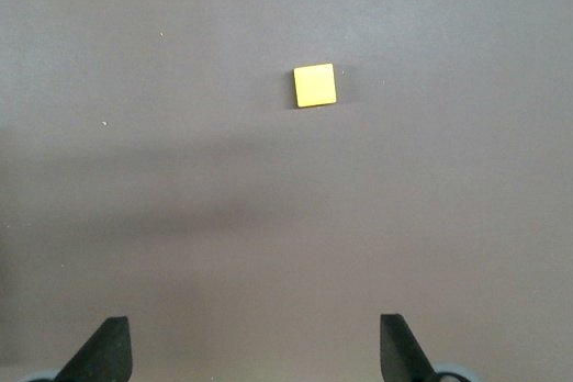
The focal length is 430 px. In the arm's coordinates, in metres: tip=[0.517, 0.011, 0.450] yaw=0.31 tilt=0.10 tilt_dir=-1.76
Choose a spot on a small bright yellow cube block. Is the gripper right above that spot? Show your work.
Small bright yellow cube block: at (314, 80)
Spot straight below the gripper: (287, 145)
Gap right in the image ~ 0.037 m
Gap up in the image ~ 0.091 m
Image right, in the arm's axes = (cos(yaw), sin(yaw)) = (cos(0.31), sin(0.31)) = (0.952, 0.305)
Image up, in the arm's axes = (-sin(yaw), cos(yaw)) = (-0.305, 0.952)
Move = gap right * image right + gap up * image up = 0.037 * (0.952, 0.305) + 0.091 * (-0.305, 0.952) = (0.007, 0.098) m
Goal = tip + move = (0.517, 0.011) + (0.007, 0.098) = (0.524, 0.109) m
Length of the move = sqrt(0.007**2 + 0.098**2) = 0.098 m
Lined up (within 0.02 m)? 0.098 >= 0.02, so no
